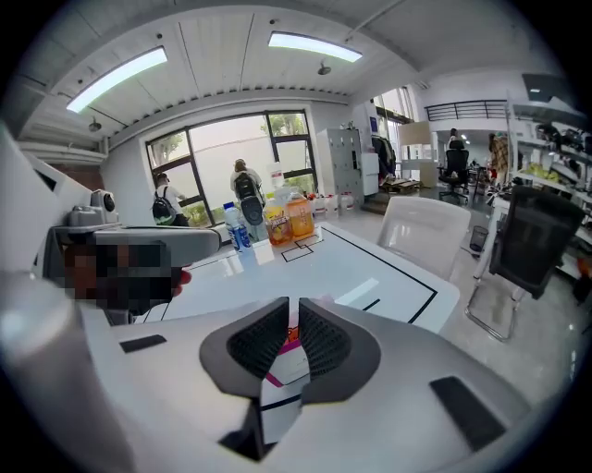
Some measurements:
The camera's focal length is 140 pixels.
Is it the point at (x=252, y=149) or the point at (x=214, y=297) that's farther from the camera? point at (x=252, y=149)
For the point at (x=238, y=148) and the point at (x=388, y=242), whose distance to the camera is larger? point at (x=238, y=148)
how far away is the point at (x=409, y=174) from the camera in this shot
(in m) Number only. 3.68
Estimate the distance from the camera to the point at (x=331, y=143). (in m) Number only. 2.51
